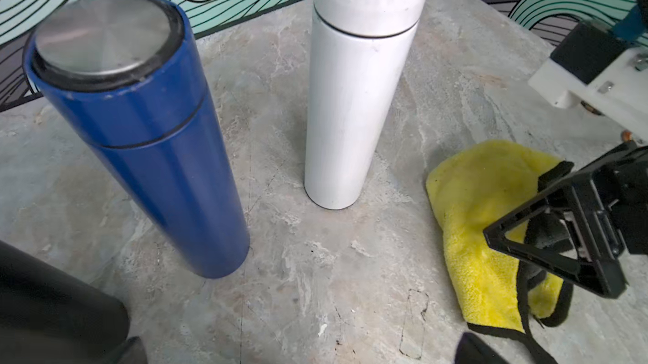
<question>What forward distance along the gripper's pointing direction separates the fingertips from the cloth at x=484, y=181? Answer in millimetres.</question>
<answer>191 mm</answer>
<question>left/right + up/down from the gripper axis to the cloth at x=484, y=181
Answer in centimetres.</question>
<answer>Right: 17.4 cm, then down: 5.1 cm</answer>
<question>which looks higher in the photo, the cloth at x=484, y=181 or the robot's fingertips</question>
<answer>The cloth at x=484, y=181</answer>
